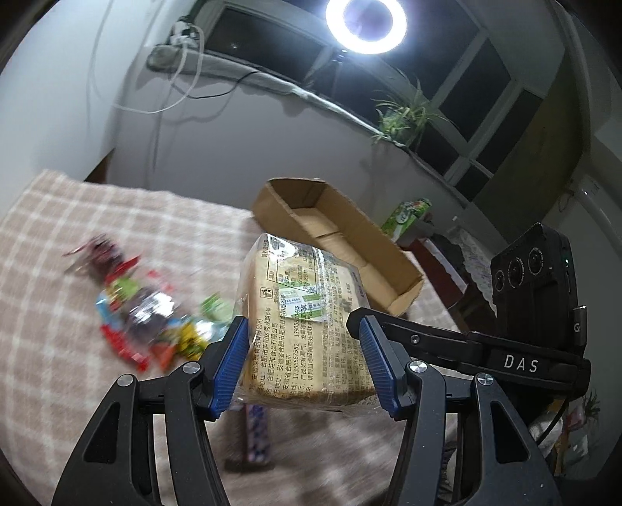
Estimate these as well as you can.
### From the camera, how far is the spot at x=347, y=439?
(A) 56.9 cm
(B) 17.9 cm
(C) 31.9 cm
(B) 17.9 cm

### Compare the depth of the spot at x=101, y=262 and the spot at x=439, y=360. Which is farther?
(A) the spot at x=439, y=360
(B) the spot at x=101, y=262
(B) the spot at x=101, y=262

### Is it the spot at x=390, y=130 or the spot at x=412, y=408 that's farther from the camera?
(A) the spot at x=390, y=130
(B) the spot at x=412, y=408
(A) the spot at x=390, y=130

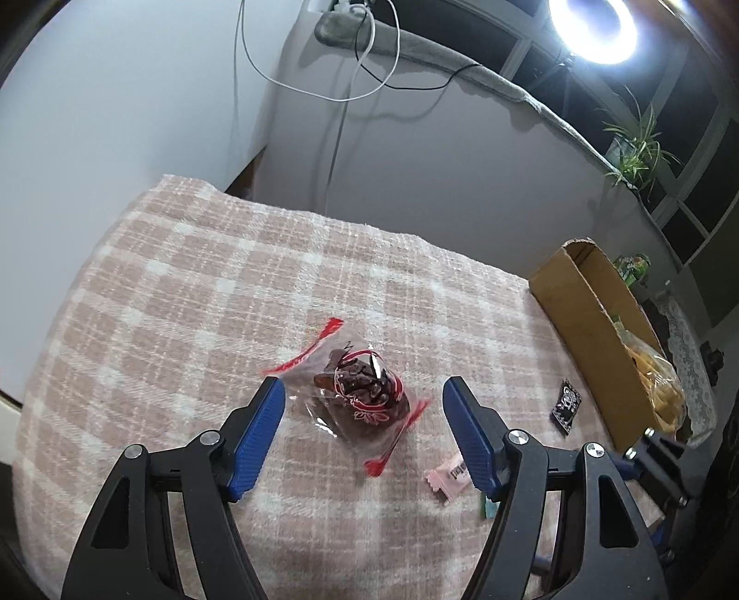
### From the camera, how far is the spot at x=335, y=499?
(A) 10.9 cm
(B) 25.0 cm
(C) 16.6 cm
(A) 10.9 cm

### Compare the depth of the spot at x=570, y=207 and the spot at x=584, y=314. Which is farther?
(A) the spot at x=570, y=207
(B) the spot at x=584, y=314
(A) the spot at x=570, y=207

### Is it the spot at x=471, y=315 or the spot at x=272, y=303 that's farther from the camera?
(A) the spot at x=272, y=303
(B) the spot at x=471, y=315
(B) the spot at x=471, y=315

